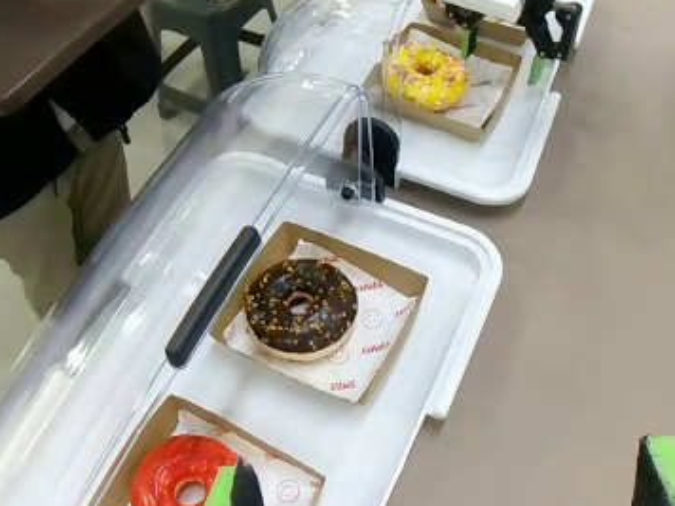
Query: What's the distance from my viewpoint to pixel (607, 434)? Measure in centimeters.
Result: 52.7 cm.
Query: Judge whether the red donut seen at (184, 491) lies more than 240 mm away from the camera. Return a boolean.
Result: True
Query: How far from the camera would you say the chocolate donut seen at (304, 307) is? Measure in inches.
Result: 22.4 in.
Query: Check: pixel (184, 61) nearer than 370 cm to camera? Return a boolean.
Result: True
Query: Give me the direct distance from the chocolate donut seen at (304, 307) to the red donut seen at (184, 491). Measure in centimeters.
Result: 18.0 cm.
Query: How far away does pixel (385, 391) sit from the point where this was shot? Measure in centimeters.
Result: 54.8 cm.
